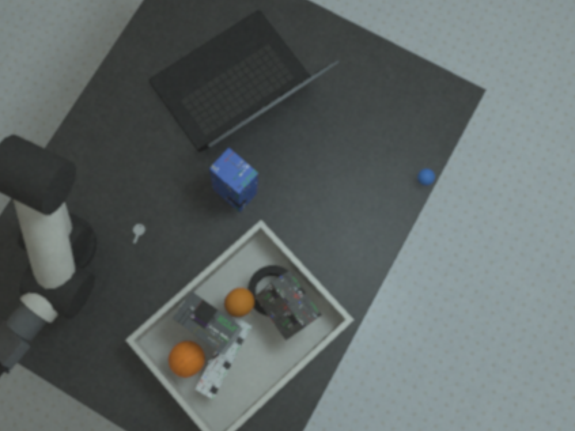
Q1. Let me know the depth of the point at (303, 297).
A1. approximately 4 ft

Q2. camera to the laptop seen at (231, 80) distance pls
A2. approximately 5 ft

Q3. If you measured from the camera, would the box seen at (208, 322) or the point at (321, 79) be closer?
A3. the box seen at (208, 322)

Q4. How far from the camera would you say the point at (216, 354) is?
A4. approximately 4 ft

Q5. Estimate the real-world distance between the point at (220, 423) and the laptop seen at (231, 80).
A5. approximately 3 ft

Q6. What's the camera's distance to the point at (182, 86)?
A6. approximately 5 ft

